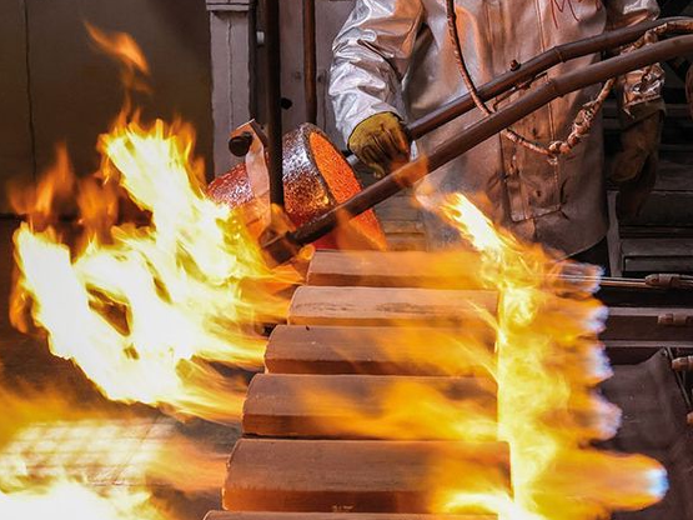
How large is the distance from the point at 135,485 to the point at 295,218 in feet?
5.56

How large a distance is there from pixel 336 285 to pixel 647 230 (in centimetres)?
295

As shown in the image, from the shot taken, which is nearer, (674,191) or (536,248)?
(536,248)

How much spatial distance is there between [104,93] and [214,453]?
3.21 m

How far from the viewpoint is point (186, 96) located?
7.14m

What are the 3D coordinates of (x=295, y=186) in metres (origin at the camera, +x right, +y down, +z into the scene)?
(-0.09, -0.13, 2.56)

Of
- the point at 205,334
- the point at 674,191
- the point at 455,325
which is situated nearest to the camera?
the point at 455,325

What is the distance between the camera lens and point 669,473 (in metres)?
2.08

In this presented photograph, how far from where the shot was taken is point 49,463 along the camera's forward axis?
14.0 ft

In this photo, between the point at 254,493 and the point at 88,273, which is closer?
the point at 254,493

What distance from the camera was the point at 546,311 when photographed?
98.2 inches

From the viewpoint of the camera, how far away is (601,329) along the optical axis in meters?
2.46

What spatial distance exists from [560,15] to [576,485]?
170cm

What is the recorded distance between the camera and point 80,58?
714cm

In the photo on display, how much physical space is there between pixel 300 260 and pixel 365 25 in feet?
2.51

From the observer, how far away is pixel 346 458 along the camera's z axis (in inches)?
73.2

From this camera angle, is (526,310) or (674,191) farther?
(674,191)

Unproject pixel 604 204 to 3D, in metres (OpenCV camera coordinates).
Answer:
(0.67, -0.14, 3.66)

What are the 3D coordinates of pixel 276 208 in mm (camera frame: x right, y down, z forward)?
(-108, -81, 2244)

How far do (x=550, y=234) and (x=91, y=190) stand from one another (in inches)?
167

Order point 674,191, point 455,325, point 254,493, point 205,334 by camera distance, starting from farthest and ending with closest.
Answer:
point 674,191, point 205,334, point 455,325, point 254,493

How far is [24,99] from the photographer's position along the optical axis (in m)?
7.22

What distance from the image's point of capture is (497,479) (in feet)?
5.87
